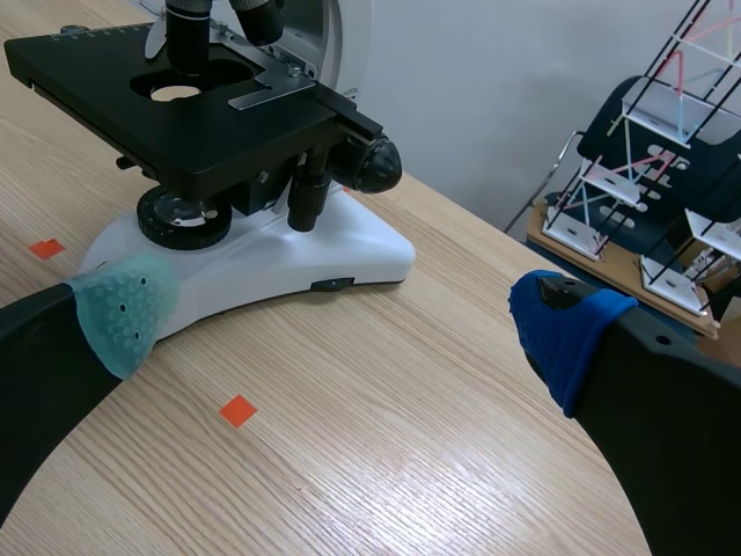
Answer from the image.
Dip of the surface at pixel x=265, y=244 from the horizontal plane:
32°
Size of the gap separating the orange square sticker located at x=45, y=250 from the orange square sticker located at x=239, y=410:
20 centimeters
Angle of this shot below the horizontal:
43°
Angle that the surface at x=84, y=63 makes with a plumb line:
88°
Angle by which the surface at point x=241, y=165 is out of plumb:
8°
